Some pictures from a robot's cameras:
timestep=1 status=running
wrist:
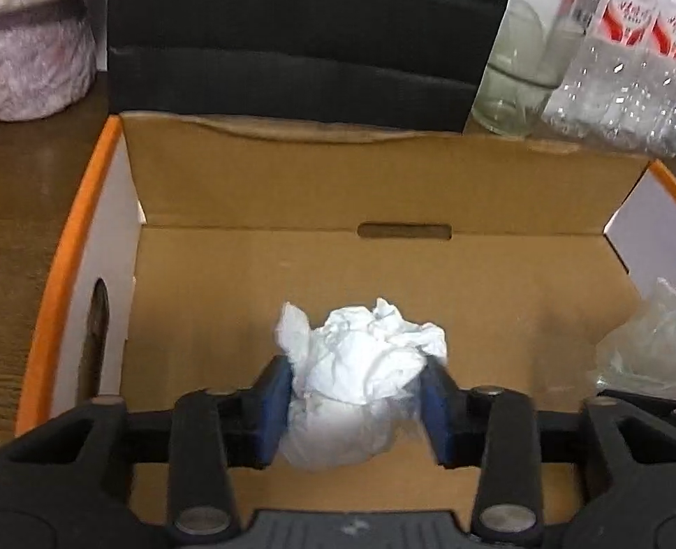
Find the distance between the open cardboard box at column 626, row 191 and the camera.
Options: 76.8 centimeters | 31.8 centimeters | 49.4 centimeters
31.8 centimeters
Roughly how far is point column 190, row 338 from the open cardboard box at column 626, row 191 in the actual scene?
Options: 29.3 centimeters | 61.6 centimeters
29.3 centimeters
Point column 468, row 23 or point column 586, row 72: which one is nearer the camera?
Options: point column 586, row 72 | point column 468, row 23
point column 468, row 23
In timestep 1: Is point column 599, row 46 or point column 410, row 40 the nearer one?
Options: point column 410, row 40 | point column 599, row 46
point column 410, row 40
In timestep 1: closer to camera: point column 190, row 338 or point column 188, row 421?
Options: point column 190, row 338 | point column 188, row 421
point column 188, row 421
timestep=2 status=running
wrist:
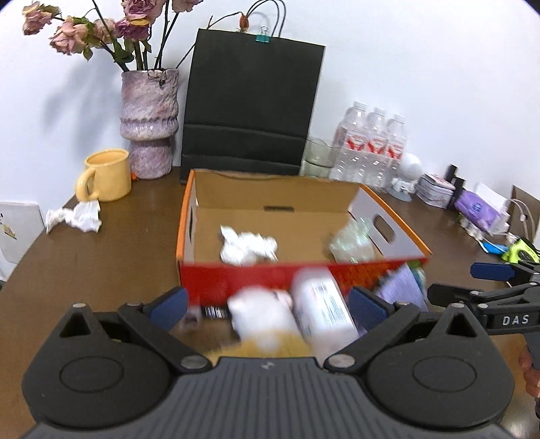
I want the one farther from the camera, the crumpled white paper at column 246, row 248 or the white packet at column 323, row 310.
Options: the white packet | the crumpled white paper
the crumpled white paper
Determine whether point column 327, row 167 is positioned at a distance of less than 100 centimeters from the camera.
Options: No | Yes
Yes
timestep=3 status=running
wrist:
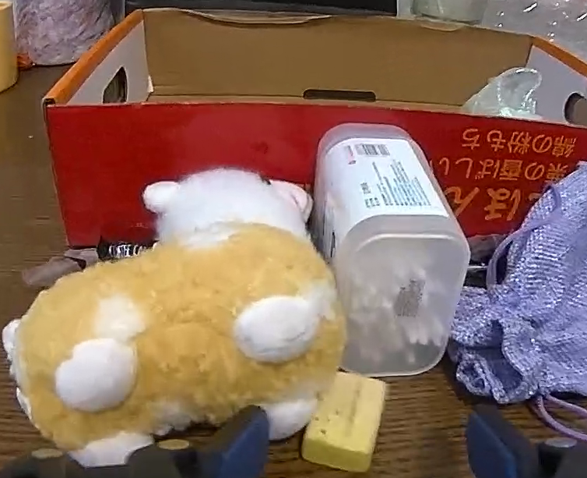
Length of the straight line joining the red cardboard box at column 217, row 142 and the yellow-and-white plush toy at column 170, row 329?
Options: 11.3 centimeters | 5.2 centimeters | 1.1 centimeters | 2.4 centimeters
11.3 centimeters
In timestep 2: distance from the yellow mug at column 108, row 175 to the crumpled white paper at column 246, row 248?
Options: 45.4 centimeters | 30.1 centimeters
30.1 centimeters
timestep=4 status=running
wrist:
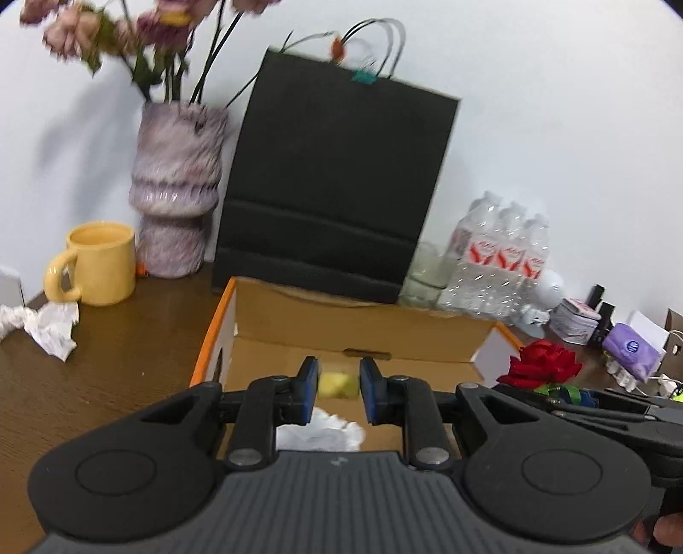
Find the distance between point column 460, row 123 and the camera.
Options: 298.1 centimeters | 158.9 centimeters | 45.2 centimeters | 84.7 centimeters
45.2 centimeters
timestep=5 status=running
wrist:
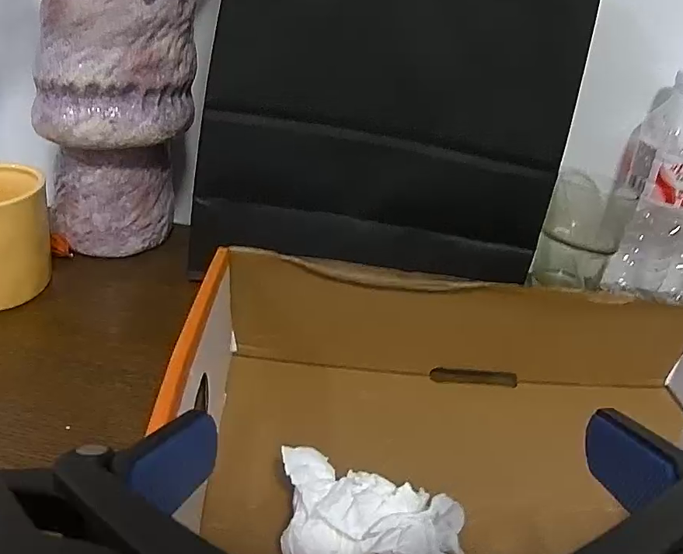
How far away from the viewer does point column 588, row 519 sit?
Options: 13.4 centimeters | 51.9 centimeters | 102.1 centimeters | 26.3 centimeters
26.3 centimeters
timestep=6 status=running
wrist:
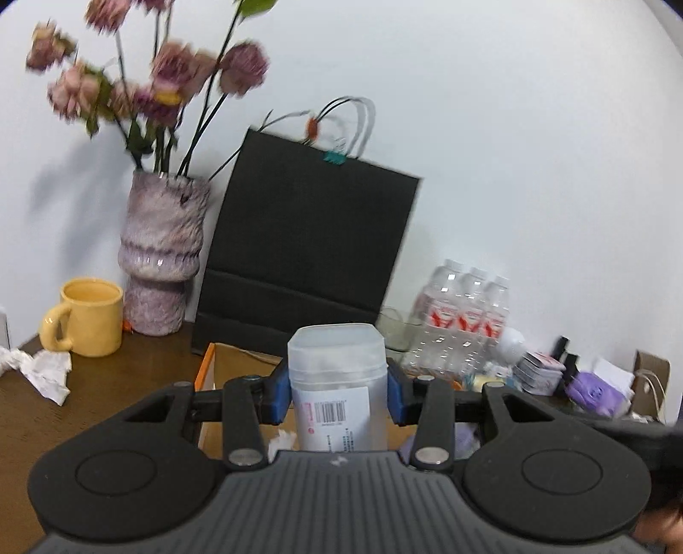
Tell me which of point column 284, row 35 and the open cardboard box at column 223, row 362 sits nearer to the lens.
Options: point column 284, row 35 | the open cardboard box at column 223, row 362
the open cardboard box at column 223, row 362
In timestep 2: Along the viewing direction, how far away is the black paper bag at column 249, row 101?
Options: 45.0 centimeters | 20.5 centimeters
45.0 centimeters
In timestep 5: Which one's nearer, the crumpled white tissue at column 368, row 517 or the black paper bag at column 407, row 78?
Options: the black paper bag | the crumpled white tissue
the crumpled white tissue
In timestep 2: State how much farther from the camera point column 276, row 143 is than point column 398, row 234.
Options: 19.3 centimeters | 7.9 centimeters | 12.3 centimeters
12.3 centimeters
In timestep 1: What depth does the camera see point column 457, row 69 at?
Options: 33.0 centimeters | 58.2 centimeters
33.0 centimeters
